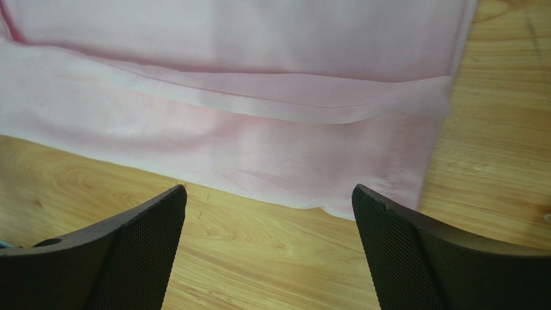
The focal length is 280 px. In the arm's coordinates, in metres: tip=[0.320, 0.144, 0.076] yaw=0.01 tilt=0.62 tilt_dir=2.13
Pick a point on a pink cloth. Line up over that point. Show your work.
Pink cloth: pixel (270, 100)
Spot straight below the gripper: (302, 148)
Offset right in the image ≈ -0.025 m
Offset up in the image ≈ 0.034 m
Image right, in the arm's axes = (cos(yaw), sin(yaw)) = (cos(0.01), sin(0.01)) = (1.000, 0.010)
Image up, in the arm's axes = (-sin(yaw), cos(yaw)) = (-0.010, 1.000)
Move = offset right * image right + offset up * image up = -0.025 * (1.000, 0.010) + 0.034 * (-0.010, 1.000) = (-0.025, 0.034) m
Goal = tip + move = (0.320, 0.144) + (-0.025, 0.034) = (0.295, 0.178) m
Length of the move = sqrt((-0.025)^2 + 0.034^2) = 0.042 m
Lined up already (within 0.02 m)? 0.042 >= 0.02, so no
